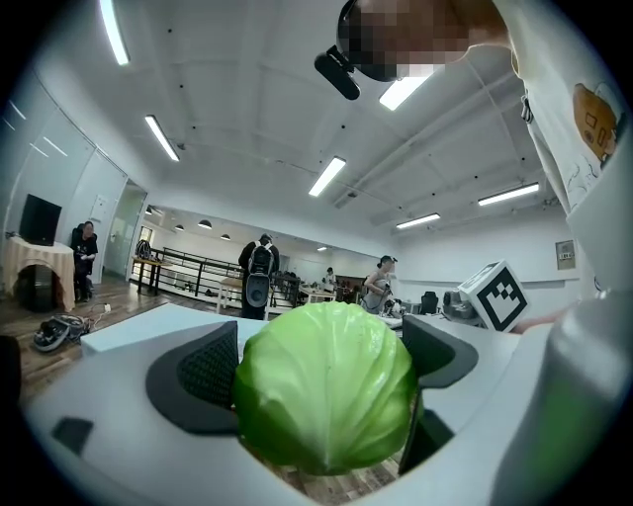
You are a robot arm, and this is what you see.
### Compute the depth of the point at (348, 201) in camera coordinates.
4.12 metres.

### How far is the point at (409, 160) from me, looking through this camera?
2.16 metres.

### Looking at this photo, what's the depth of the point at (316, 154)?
2.83 metres.

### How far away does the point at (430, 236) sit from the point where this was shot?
4.26 metres.

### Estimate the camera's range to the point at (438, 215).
2.78 metres.

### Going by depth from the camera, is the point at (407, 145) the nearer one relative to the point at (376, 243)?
Yep.

